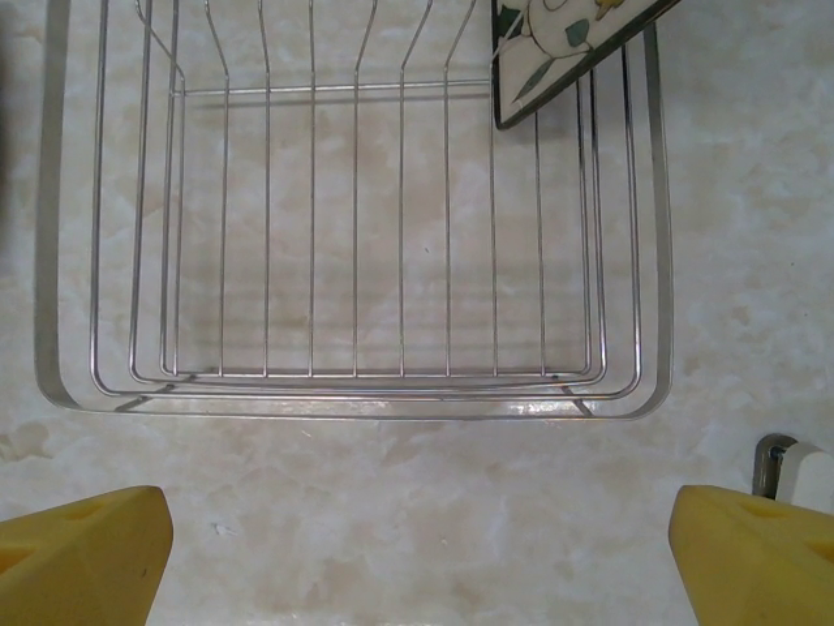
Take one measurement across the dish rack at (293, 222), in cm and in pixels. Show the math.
True size ≈ 37.3 cm
Edge pixels: (38, 209), (667, 209)
Size in pixels = 667 - 38 = 629 px
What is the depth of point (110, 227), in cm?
37.6
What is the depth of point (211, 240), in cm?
36.9
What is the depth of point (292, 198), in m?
0.37
